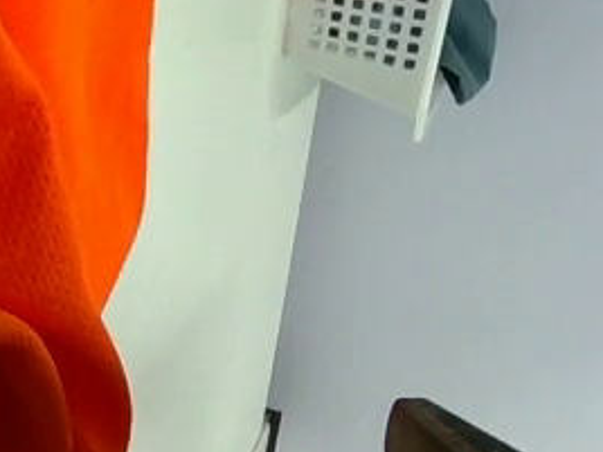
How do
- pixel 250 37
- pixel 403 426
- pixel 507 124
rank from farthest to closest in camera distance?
pixel 507 124 > pixel 250 37 > pixel 403 426

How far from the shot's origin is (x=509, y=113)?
864mm

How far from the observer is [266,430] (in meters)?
0.95

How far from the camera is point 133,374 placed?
0.43m

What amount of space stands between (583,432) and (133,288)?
661 mm

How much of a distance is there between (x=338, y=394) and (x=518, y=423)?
187 mm

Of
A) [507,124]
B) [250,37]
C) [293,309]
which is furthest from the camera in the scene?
[293,309]

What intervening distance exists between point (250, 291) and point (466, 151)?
29.3cm

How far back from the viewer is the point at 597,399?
0.92m

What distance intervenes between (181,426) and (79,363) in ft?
1.55

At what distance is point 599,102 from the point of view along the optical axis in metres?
0.85

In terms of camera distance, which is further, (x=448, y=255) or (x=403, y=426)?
(x=448, y=255)

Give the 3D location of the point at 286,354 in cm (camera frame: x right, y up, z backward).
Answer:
(-1.7, -14.1, -96.5)

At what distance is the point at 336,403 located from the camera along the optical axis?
3.185 feet

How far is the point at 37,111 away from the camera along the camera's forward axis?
0.321 feet

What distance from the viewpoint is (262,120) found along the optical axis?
0.61m

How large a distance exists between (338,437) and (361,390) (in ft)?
0.21

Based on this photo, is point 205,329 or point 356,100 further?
point 356,100

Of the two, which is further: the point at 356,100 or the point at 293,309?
the point at 293,309

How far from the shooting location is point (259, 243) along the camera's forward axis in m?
0.70

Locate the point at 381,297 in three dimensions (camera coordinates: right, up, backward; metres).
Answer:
(0.080, -0.076, -0.930)

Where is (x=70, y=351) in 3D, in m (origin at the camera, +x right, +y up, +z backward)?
(-0.027, -0.015, -0.099)

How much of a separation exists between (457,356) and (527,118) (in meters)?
0.25
